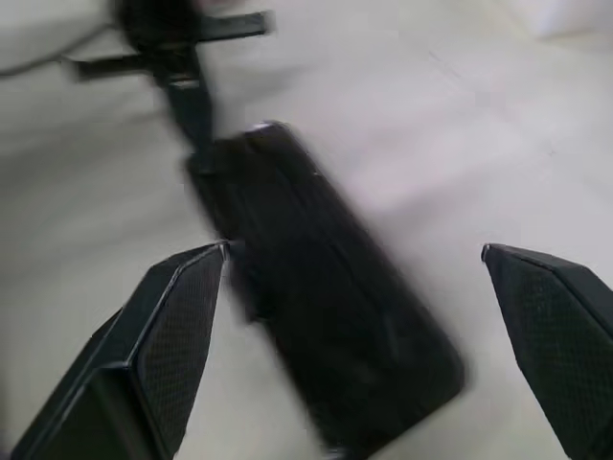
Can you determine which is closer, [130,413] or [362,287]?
[130,413]

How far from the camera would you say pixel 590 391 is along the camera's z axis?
0.06 m

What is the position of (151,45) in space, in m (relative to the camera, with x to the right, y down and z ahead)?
(-0.087, -0.106, 0.216)

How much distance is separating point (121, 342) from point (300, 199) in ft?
0.60

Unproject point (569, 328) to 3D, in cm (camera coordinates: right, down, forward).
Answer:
(4.9, 1.8, 6.9)

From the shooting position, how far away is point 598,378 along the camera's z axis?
6.3 cm

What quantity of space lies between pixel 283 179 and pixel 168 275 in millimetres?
176

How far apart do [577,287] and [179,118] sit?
0.22 m

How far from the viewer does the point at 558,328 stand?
2.84 inches

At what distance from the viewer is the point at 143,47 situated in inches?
8.59

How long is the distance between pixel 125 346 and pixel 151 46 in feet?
0.68

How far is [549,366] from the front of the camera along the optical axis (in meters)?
0.07

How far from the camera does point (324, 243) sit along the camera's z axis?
8.62 inches

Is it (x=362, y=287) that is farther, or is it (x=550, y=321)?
(x=362, y=287)

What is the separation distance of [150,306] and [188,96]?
191 millimetres

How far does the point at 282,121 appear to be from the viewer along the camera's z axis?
0.29 m

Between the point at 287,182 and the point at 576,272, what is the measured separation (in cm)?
18.6

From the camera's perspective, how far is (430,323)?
0.603 feet

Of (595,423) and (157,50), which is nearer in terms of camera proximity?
(595,423)

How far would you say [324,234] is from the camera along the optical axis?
8.77 inches

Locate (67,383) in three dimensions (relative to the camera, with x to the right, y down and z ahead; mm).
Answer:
(-35, 23, 55)
